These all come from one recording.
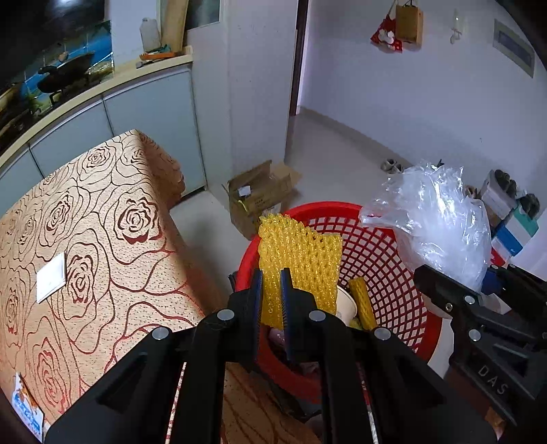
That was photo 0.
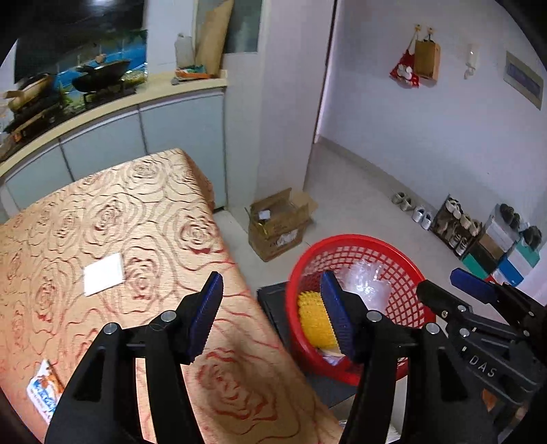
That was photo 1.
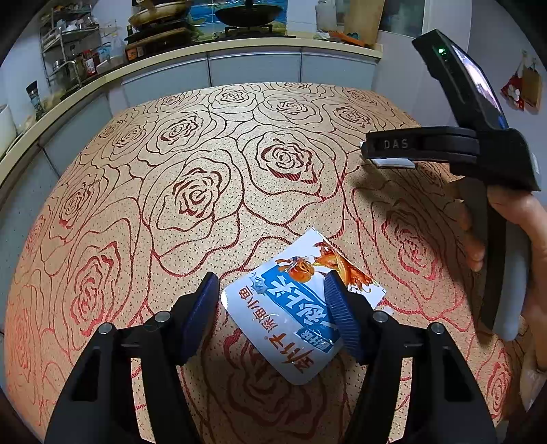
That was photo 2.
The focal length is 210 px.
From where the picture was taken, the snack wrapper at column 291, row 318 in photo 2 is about 4.2 inches away.
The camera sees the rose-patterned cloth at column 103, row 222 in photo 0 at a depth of 7.2 inches.
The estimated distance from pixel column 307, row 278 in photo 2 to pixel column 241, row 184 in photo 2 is 3.9 inches.
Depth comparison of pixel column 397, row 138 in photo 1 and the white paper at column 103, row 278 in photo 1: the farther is pixel column 397, row 138 in photo 1.
